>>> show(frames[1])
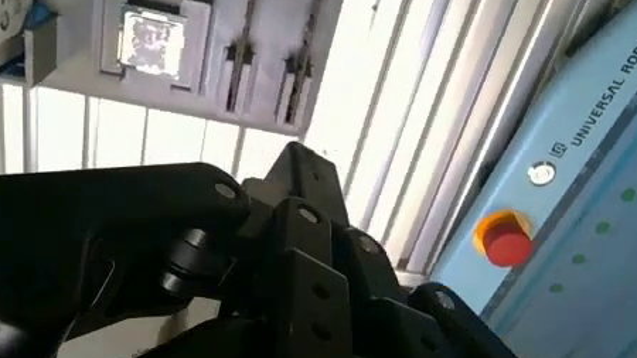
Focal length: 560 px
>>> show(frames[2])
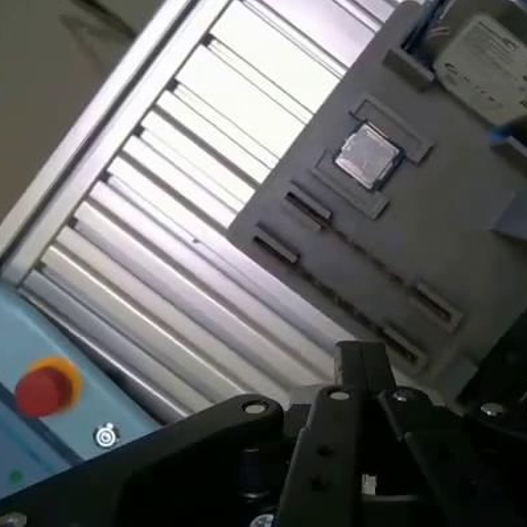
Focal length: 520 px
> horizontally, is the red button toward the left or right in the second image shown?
left
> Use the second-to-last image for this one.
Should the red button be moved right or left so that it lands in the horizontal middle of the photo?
left
